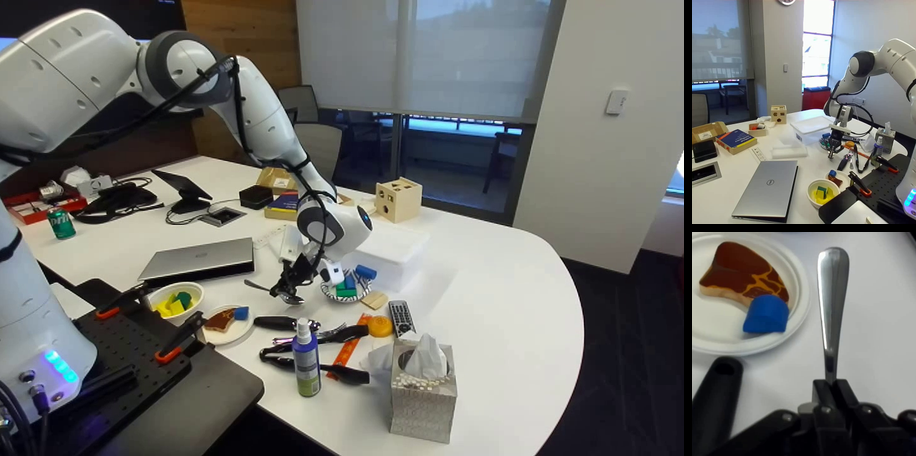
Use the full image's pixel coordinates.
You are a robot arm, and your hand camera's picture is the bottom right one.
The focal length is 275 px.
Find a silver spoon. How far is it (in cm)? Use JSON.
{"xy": [834, 296], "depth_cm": 16.4}
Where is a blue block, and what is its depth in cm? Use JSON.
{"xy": [766, 314], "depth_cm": 22.1}
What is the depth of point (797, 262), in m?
0.274
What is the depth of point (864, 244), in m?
0.327
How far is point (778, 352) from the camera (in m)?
0.241
